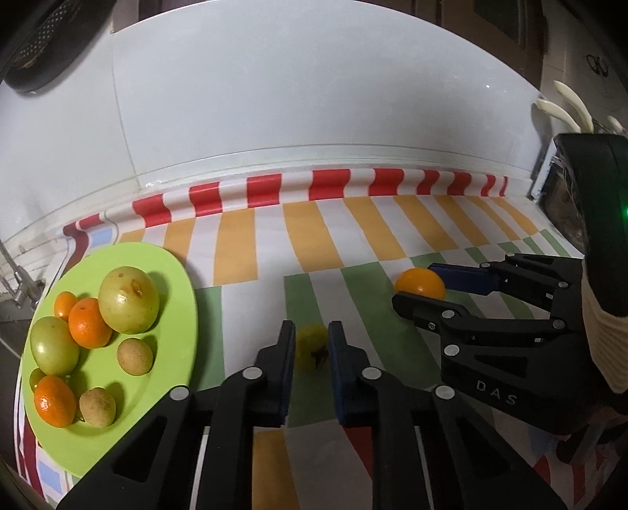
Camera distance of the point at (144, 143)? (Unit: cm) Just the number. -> 19
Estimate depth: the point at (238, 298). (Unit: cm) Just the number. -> 18
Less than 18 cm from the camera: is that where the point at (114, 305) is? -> Yes.
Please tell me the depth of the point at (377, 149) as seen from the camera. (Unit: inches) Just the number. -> 11
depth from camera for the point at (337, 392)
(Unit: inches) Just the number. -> 3
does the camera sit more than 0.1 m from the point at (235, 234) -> Yes.
